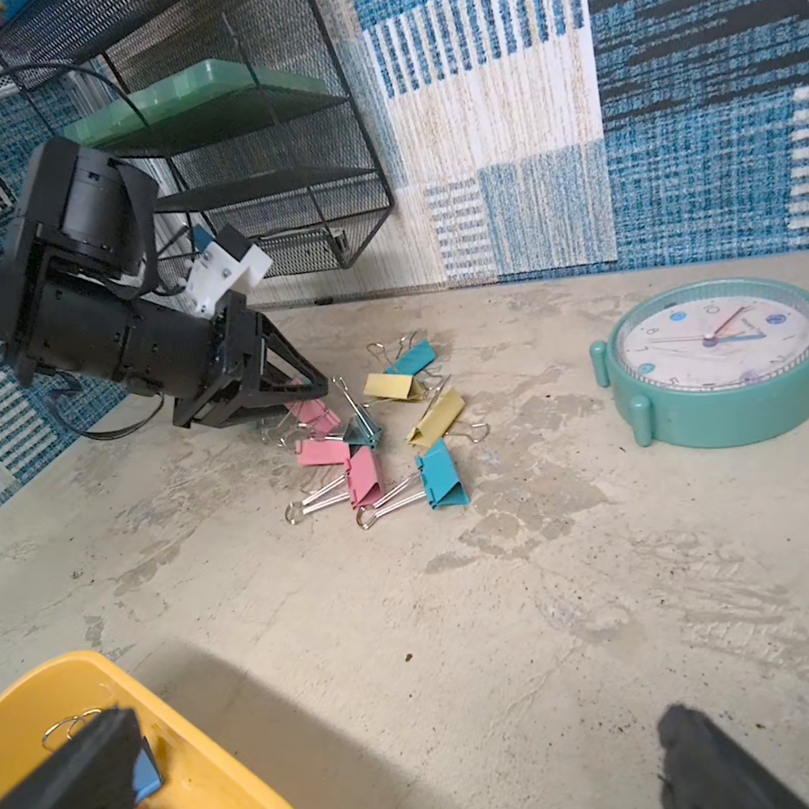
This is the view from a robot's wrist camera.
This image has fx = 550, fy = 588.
The pink clip seen at column 360, row 471 sits 42 cm from the camera.
To grasp the teal clip seen at column 442, row 482, the jaws have to slide right.
The round teal clock seen at column 709, row 363 lies ahead of the gripper tips, along the gripper axis, by 26 cm.
